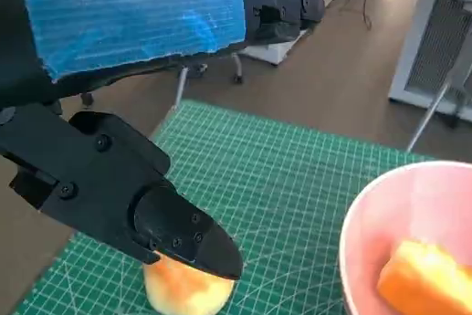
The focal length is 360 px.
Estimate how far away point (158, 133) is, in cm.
45.4
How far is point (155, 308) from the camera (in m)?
0.28
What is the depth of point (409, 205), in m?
0.31
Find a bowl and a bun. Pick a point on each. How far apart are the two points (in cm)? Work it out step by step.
Bowl: at (431, 195), depth ≈ 30.7 cm
Bun: at (187, 295), depth ≈ 26.4 cm
Difference across the image ≈ 21.3 cm
Depth difference = 30.7 − 26.4 = 4.3 cm
Distance = √(difference across the image² + depth difference²) = √(21.3² + 4.3²) = 21.7 cm
